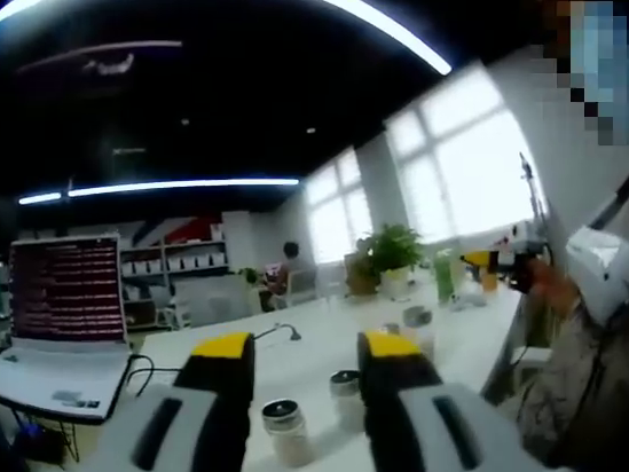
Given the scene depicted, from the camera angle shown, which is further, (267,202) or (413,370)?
(267,202)

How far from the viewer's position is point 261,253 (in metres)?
5.689

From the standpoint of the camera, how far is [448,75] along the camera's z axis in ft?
6.562

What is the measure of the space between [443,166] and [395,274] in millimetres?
1976

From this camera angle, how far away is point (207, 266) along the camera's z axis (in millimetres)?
4949

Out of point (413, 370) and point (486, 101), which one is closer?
point (413, 370)

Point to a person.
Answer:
[611,266]

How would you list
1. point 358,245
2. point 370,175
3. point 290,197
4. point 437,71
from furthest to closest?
point 290,197 → point 370,175 → point 437,71 → point 358,245

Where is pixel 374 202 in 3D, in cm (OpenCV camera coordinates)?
(88.5, -49.7, 344.5)

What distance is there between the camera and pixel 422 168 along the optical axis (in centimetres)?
266.6

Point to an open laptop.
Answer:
(63, 312)

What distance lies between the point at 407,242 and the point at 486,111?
6.547 ft

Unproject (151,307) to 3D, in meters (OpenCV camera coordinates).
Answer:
(-3.447, 1.566, 4.069)

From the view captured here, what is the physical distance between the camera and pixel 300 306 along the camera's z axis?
1.356 m

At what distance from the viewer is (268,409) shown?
0.695ft

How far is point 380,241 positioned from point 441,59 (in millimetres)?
1963

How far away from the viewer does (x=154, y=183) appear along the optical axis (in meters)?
3.080

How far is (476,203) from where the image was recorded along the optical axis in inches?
83.10

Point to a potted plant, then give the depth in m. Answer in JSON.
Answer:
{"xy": [391, 257], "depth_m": 1.156}

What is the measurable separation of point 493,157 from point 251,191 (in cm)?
486.8
